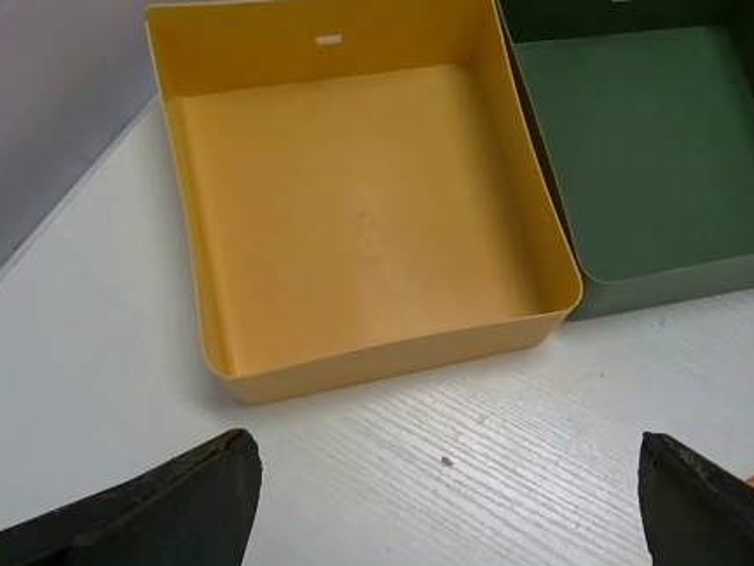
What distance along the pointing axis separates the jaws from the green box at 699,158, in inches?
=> 12.0 in forward.
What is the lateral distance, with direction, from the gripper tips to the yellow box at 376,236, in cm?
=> My estimate is 5.0 cm left.
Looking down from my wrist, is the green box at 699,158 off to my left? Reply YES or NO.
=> NO
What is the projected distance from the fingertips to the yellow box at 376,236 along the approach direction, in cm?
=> Estimated 22.6 cm.
